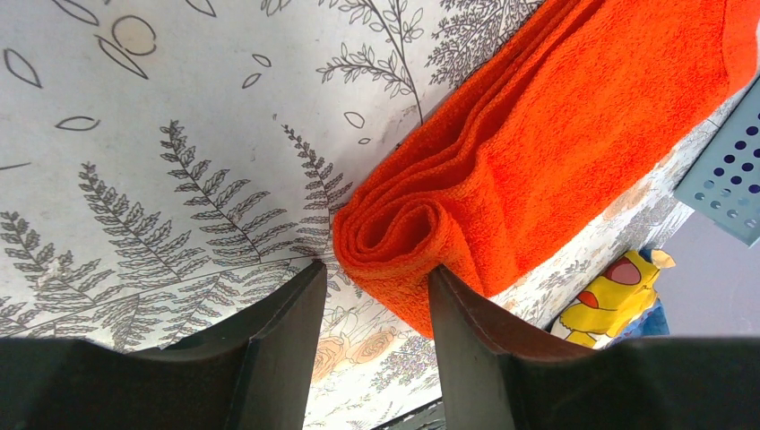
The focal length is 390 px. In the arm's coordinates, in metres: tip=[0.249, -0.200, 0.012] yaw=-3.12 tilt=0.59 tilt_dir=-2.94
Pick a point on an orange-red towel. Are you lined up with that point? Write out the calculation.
Orange-red towel: at (616, 71)
Going straight down, the gripper lands at: (375, 269)
Gap right in the image ≈ 0.118 m
Gap up in the image ≈ 0.051 m
Image right, in the arm's axes = (cos(yaw), sin(yaw)) = (cos(-3.12), sin(-3.12)) = (-1.000, -0.022)
Image up, in the arm's axes = (-sin(yaw), cos(yaw)) = (0.022, -1.000)
Move = gap right × image right + gap up × image up = 0.118 × (-1.000, -0.022) + 0.051 × (0.022, -1.000) = (-0.117, -0.054) m
Target = tip + move = (0.249, -0.200) + (-0.117, -0.054) = (0.132, -0.254) m
Distance to move = √((-0.117)² + (-0.054)²) = 0.129 m
Lined up (within 0.02 m)? 0.129 ≥ 0.02, so no
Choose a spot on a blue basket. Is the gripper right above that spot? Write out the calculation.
Blue basket: at (719, 188)
Going straight down, the gripper lands at: (375, 269)
Gap right in the image ≈ 0.396 m
Gap up in the image ≈ -0.127 m, ignoring height (the point only appears above the landing spot because of the viewpoint)
Image right, in the arm's axes = (cos(yaw), sin(yaw)) = (cos(-3.12), sin(-3.12)) = (-1.000, -0.022)
Image up, in the arm's axes = (-sin(yaw), cos(yaw)) = (0.022, -1.000)
Move = gap right × image right + gap up × image up = 0.396 × (-1.000, -0.022) + (-0.127) × (0.022, -1.000) = (-0.399, 0.118) m
Target = tip + move = (0.249, -0.200) + (-0.399, 0.118) = (-0.150, -0.082) m
Distance to move = √((-0.399)² + 0.118²) = 0.416 m
Lined up (within 0.02 m)? 0.416 ≥ 0.02, so no
